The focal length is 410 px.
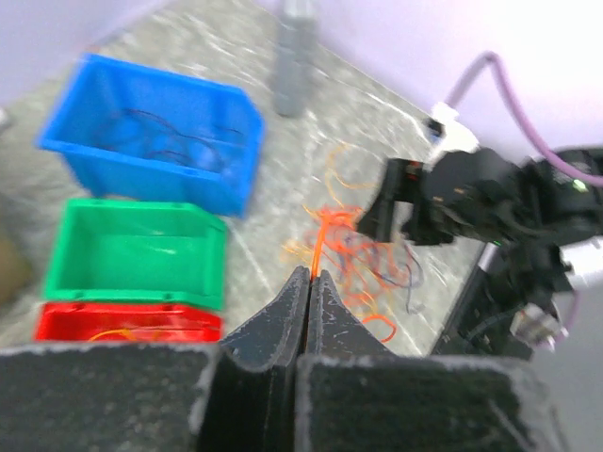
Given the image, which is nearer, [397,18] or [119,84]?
[119,84]

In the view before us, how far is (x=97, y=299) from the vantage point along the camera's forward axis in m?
0.443

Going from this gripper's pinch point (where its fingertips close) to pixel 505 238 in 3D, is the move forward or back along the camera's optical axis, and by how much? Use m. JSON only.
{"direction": "forward", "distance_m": 0.238}

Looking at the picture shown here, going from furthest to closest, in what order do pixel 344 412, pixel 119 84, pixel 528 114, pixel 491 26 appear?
pixel 528 114 > pixel 491 26 > pixel 119 84 > pixel 344 412

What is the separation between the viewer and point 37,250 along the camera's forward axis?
535mm

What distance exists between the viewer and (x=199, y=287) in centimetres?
54.1

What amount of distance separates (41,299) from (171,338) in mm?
167

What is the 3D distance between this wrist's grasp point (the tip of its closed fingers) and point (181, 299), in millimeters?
341

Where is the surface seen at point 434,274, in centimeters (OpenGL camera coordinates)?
(20.3, -7.4, -60.3)

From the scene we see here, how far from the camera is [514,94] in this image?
0.660 metres

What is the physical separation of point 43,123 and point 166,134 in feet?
0.568

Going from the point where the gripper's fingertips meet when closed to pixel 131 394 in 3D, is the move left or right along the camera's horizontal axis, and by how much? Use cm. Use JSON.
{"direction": "left", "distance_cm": 1.9}

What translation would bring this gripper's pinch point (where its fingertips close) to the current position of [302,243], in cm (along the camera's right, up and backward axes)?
(-0.2, -0.7, -44.4)

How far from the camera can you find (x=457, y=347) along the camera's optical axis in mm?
555

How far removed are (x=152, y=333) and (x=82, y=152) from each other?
22.6 centimetres

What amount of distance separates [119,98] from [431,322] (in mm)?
546

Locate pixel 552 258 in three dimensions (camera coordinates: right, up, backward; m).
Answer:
(0.302, -0.039, -0.465)

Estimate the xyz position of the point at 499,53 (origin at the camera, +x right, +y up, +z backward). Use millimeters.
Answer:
(317, 276, -625)

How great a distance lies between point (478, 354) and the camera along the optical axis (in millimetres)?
554

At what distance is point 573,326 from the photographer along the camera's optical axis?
0.593m

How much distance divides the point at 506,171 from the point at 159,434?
379 millimetres

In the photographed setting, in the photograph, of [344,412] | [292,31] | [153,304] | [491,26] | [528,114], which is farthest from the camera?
[528,114]

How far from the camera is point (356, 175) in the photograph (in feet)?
2.172

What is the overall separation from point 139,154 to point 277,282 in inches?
10.93

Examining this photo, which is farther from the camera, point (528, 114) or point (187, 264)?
point (528, 114)

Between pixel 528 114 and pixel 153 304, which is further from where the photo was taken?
pixel 528 114

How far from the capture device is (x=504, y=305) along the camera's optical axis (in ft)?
1.851
